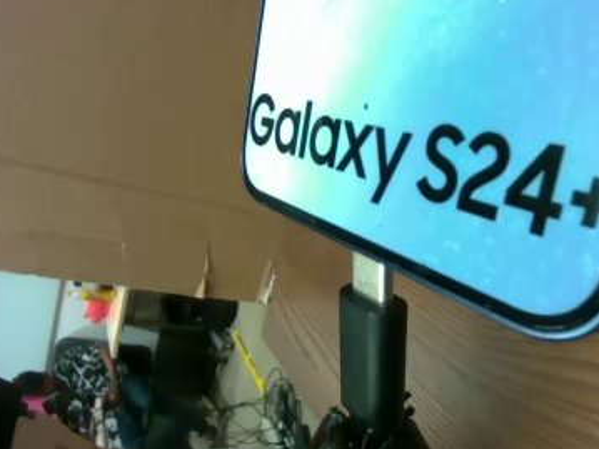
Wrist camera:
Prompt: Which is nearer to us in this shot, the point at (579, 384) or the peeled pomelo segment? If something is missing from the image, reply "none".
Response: none

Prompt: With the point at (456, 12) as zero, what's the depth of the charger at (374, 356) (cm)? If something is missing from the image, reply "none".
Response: around 2.1 cm

